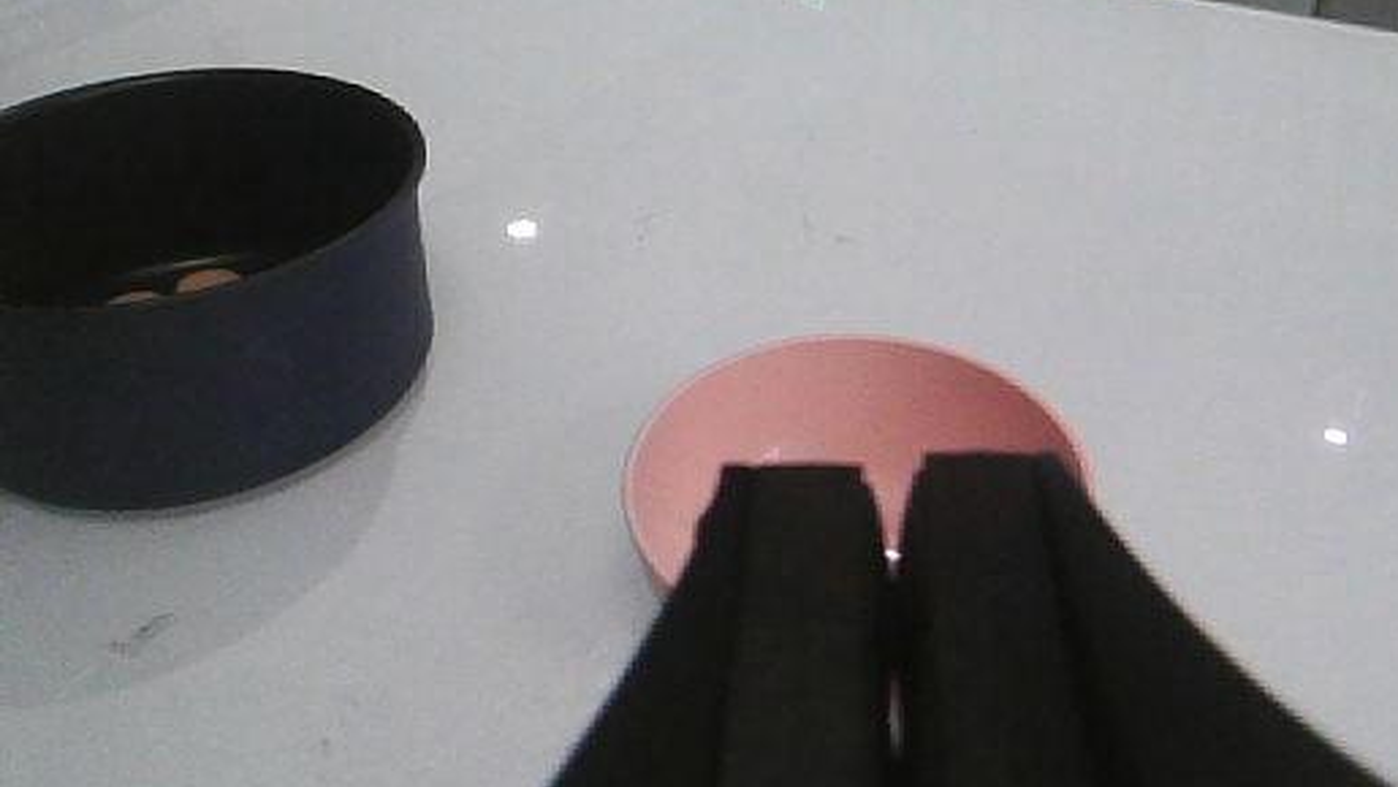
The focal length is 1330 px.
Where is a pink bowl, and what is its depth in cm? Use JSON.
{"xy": [872, 402], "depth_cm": 43.5}
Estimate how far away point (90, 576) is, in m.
0.416
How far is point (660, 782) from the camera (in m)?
0.073
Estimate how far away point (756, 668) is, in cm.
8.4
